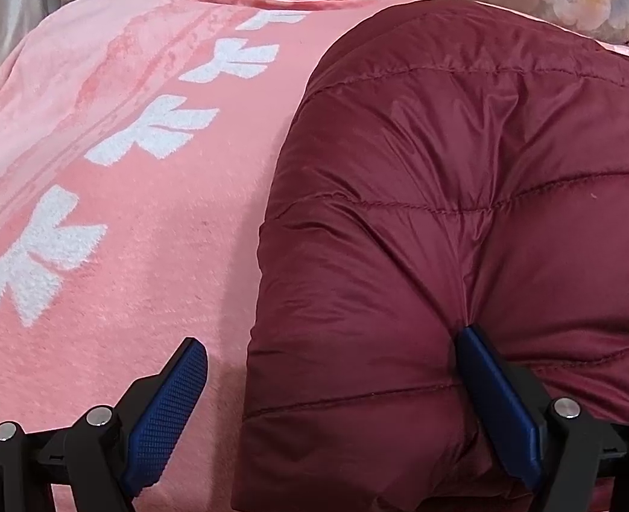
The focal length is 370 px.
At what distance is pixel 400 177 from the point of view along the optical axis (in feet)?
0.382

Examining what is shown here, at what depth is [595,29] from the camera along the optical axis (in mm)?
385

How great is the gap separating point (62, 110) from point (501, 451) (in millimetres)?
482

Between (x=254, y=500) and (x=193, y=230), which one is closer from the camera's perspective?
(x=254, y=500)

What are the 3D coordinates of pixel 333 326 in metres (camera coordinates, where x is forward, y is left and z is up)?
(0.094, -0.005, -0.018)

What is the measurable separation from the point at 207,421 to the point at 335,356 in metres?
0.068

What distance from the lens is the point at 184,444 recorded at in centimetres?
11.8

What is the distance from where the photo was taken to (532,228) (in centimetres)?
10.4

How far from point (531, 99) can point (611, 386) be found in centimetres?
10.4

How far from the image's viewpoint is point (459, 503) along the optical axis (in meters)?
0.089

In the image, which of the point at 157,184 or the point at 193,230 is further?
the point at 157,184

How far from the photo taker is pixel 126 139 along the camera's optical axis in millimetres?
273

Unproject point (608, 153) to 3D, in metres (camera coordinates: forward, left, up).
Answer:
(0.096, -0.103, 0.034)

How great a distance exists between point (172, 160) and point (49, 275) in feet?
0.391

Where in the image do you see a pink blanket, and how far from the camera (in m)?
(99,182), 0.233 m

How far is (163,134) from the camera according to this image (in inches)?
10.73

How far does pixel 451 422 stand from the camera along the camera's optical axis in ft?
0.280

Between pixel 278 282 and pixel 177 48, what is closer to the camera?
pixel 278 282
